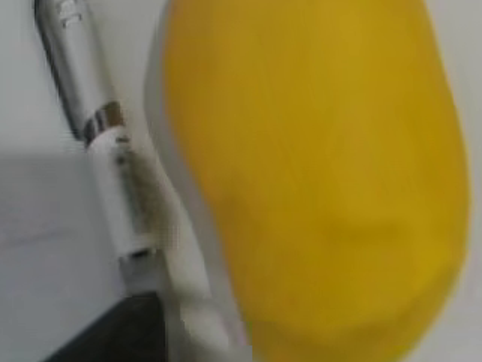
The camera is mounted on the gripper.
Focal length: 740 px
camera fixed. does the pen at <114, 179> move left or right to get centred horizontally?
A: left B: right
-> B: right
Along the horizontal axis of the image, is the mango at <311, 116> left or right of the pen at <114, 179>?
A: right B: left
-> A: right
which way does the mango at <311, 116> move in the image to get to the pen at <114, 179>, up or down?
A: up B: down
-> B: down
